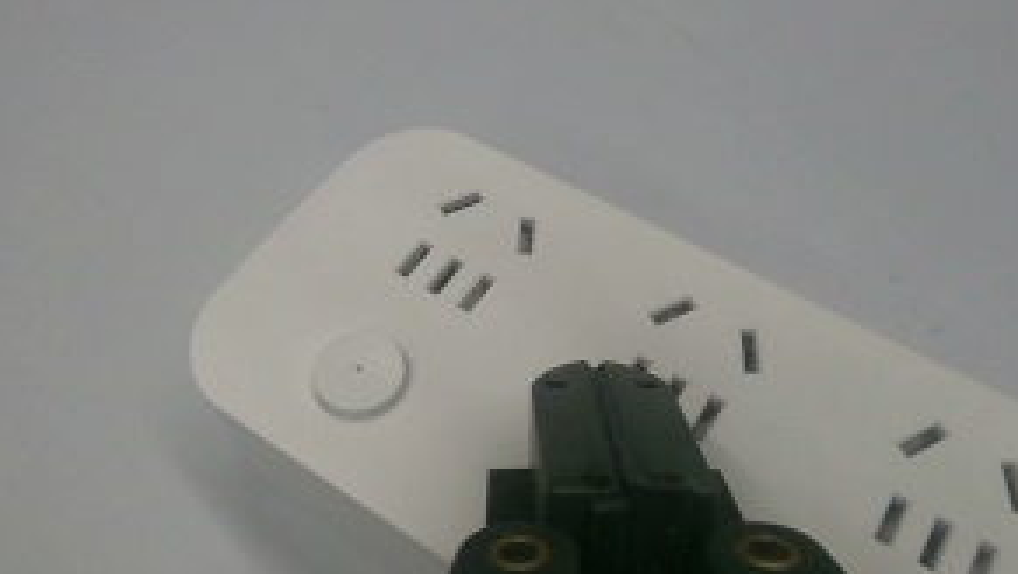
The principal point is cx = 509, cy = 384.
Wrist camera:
Give the 3D coordinates of the white power strip relative to the camera origin, in m, with the axis convention x right, y down, z forward.
-0.011, -0.018, 0.127

Where would the round button be in the camera's coordinate system (x right, y down, z forward)? Give x, y, z in m.
-0.022, -0.003, 0.117

